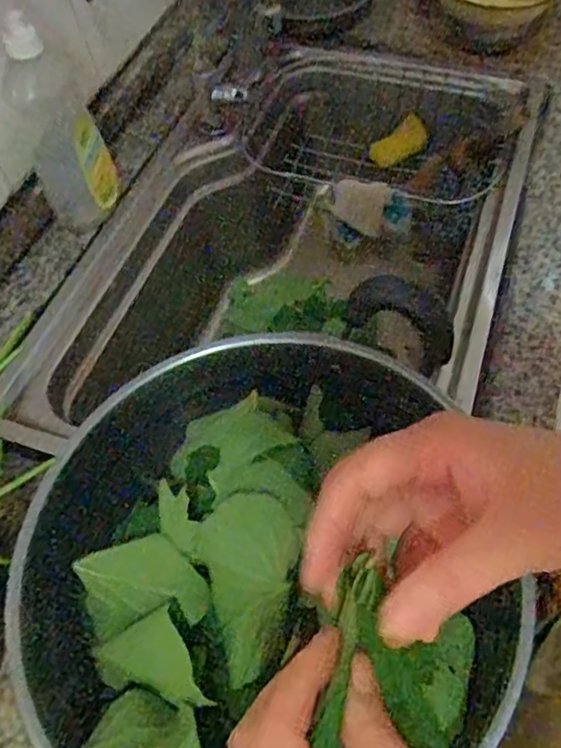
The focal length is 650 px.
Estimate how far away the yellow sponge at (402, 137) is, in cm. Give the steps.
Edges: (373, 163), (424, 123)
Real span ≈ 9.9 cm
Span in the image = √((424 - 373)² + (163 - 123)²) = 65 px
Depth = focal length × real span / span in the image = 650 × 9.9 / 65 = 99.0 cm
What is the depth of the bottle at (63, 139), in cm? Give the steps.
Edges: (6, 14), (100, 224)
Real span ≈ 24.8 cm
Span in the image = √((100 - 6)² + (224 - 14)²) = 230 px
Depth = focal length × real span / span in the image = 650 × 24.8 / 230 = 70.1 cm
